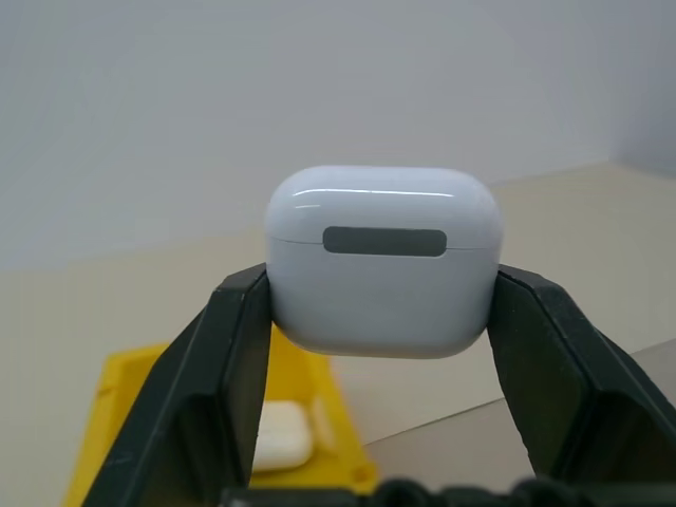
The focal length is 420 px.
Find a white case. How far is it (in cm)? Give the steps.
Location: (383, 261)
Opposite edges: (267, 257), (498, 266)
Apparent span = sqrt((498 - 267)^2 + (266 - 257)^2) = 231 px
Real span: about 4.8 cm
Distance from the camera = focal length * real span / apparent span = 420 * 4.8 / 231 = 8.7 cm
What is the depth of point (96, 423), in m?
0.209
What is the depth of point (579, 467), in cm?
6.5
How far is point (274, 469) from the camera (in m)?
0.228
